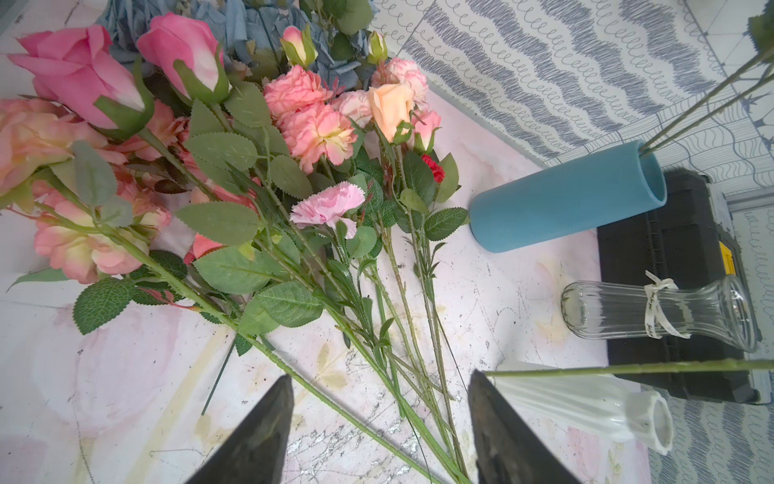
grip width for the matte teal cylindrical vase at pixel (565,205): 3.2 inches
camera range to the matte teal cylindrical vase at pixel (565,205): 12.8 inches
